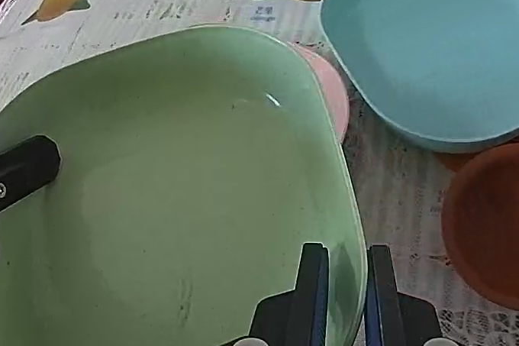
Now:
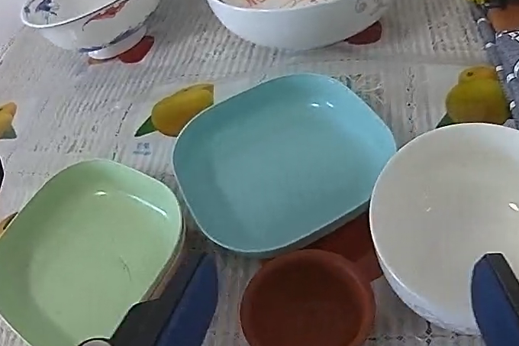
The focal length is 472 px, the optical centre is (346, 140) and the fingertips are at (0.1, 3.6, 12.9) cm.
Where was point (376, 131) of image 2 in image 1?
out of view
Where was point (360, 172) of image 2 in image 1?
out of view
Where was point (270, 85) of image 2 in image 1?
out of view
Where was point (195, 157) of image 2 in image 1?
[345, 23]
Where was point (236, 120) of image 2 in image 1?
out of view
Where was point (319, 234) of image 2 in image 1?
out of view
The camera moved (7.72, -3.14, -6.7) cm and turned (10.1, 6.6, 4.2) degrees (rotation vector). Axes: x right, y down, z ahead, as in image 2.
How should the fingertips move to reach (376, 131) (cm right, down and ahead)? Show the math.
Match in image 1: out of view, so can't triangulate
Depth ≈ 32.6 cm
Right of the camera = (x − centre x) × depth / focal length = (376 − 346) × 32.6 / 472 = 2.1 cm
Down from the camera = (y − centre y) × depth / focal length = (131 − 140) × 32.6 / 472 = -0.6 cm
Offset = (right, down, depth) − fingertips = (2.1, -0.6, 32.6) − (0.1, 3.6, 12.9) = (2.0, -4.2, 19.7) cm
Between the fingers? no
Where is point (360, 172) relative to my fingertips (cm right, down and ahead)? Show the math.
Match in image 1: out of view, so can't triangulate
Depth ≈ 32.2 cm
Right of the camera = (x − centre x) × depth / focal length = (360 − 346) × 32.2 / 472 = 1.0 cm
Down from the camera = (y − centre y) × depth / focal length = (172 − 140) × 32.2 / 472 = 2.2 cm
Offset = (right, down, depth) − fingertips = (1.0, 2.2, 32.2) − (0.1, 3.6, 12.9) = (0.9, -1.4, 19.3) cm
Between the fingers? no
